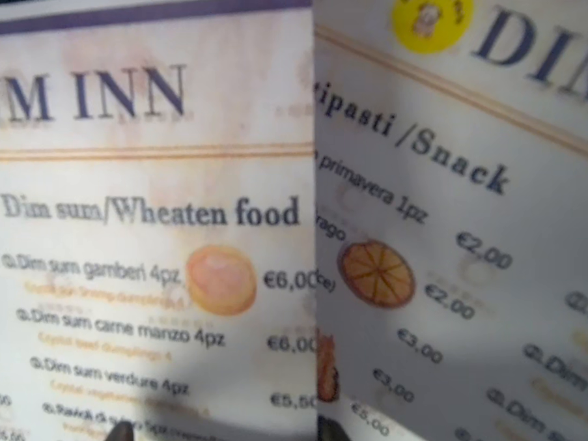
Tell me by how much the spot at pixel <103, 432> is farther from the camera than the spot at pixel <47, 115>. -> The depth of the spot at pixel <103, 432> exceeds that of the spot at pixel <47, 115> by 26 mm.
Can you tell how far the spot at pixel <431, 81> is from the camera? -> Looking through the camera, the spot at pixel <431, 81> is about 80 mm away.
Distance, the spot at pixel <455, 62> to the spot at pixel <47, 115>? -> Between the spot at pixel <455, 62> and the spot at pixel <47, 115>, the distance is 68 mm.
